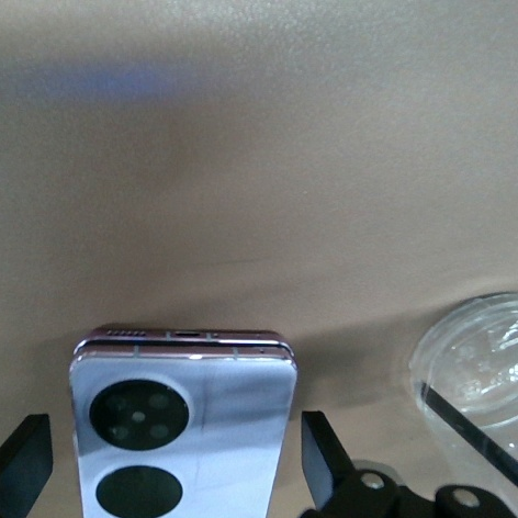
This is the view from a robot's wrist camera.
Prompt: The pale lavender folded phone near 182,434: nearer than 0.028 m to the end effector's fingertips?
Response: yes

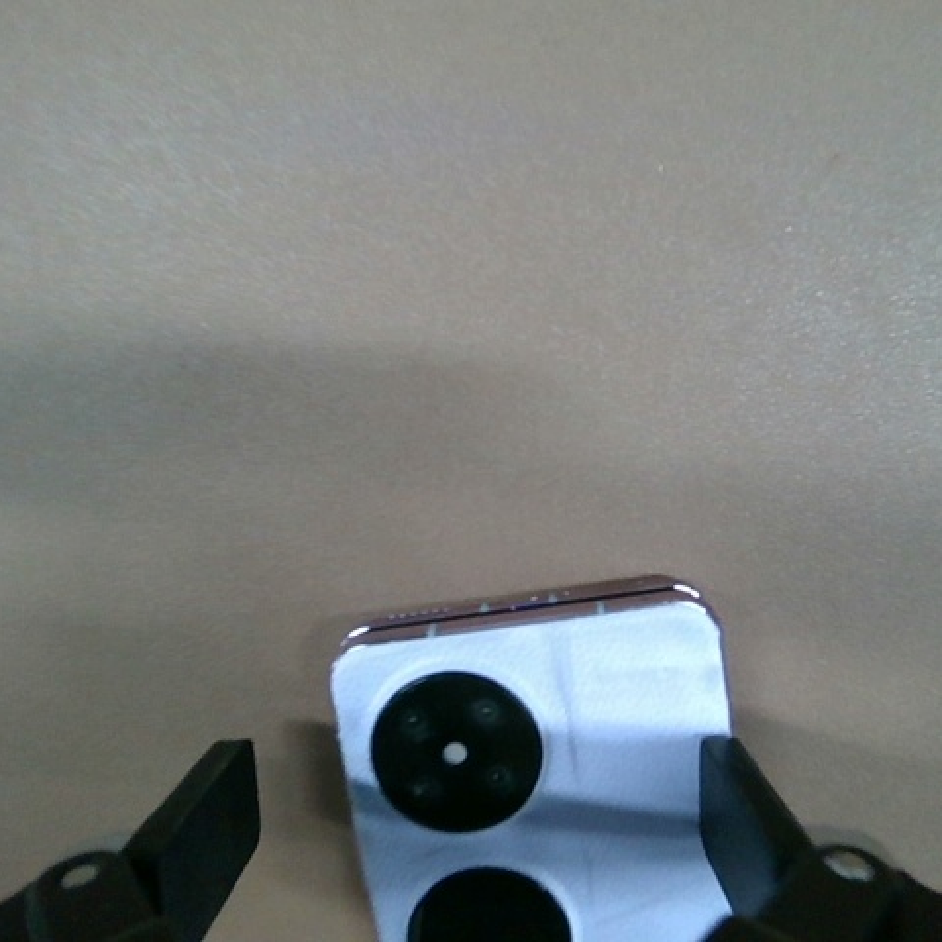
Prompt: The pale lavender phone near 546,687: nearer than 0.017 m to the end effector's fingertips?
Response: no

